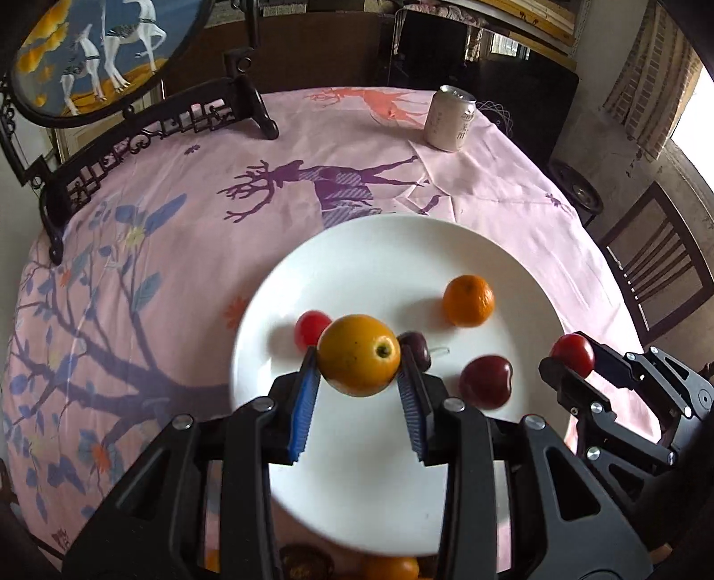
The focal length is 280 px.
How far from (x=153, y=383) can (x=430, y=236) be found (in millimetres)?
261

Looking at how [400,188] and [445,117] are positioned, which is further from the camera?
[445,117]

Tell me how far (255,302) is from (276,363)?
0.04 metres

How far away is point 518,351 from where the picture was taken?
0.20m

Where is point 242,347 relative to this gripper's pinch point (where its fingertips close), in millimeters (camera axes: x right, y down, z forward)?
(-71, 5, 26)

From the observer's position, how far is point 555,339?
0.600 ft

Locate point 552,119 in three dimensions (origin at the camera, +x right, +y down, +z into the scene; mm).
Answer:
(956, -801, 906)

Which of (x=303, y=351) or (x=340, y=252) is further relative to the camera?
(x=340, y=252)

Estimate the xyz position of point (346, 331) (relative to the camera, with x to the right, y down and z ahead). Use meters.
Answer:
(-0.004, 0.019, 0.109)

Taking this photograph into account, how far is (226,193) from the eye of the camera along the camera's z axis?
0.858 ft

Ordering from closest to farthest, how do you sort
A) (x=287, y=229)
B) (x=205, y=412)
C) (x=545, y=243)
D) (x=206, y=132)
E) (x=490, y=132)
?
1. (x=205, y=412)
2. (x=287, y=229)
3. (x=545, y=243)
4. (x=206, y=132)
5. (x=490, y=132)

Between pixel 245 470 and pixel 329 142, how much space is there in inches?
14.28

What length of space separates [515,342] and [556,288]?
10.1 centimetres

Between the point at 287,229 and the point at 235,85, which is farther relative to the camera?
the point at 235,85

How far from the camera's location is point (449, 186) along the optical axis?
0.29m

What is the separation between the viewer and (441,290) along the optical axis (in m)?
0.22

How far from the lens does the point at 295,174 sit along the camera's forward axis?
0.29 metres

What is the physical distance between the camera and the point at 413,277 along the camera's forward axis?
222 millimetres

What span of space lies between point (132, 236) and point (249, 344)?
0.21 m

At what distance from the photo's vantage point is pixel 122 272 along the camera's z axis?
0.20m

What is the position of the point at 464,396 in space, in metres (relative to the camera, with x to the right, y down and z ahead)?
(0.072, 0.077, 0.164)

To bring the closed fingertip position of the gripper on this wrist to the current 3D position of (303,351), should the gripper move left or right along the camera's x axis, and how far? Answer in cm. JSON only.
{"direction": "left", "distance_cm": 3.4}

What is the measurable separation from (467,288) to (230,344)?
0.579 feet

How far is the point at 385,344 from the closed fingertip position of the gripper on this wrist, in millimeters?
27

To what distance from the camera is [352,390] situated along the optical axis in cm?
10.7

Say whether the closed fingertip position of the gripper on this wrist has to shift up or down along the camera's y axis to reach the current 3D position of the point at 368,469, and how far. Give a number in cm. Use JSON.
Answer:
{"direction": "down", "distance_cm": 8.7}

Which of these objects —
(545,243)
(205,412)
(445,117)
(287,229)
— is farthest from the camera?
(445,117)
